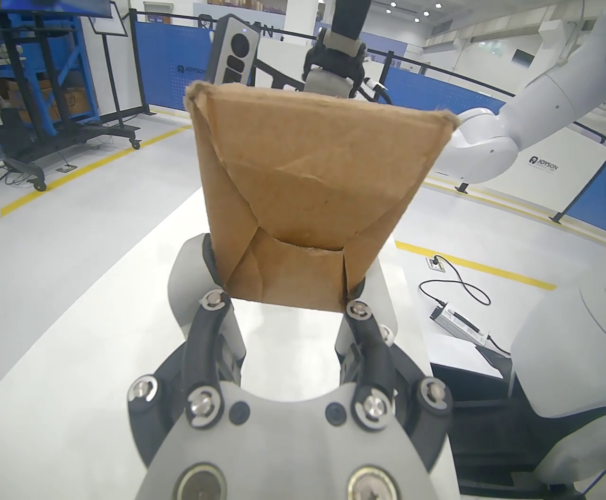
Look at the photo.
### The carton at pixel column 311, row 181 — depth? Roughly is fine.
The depth of the carton at pixel column 311, row 181 is 8cm.

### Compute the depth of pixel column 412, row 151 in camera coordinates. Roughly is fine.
The range from the camera to pixel column 412, row 151 is 7cm.

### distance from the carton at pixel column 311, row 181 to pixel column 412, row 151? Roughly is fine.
In the real scene, the carton at pixel column 311, row 181 and pixel column 412, row 151 are separated by 3cm, point to point.

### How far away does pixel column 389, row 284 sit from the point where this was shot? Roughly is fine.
The photo places pixel column 389, row 284 at a depth of 52cm.

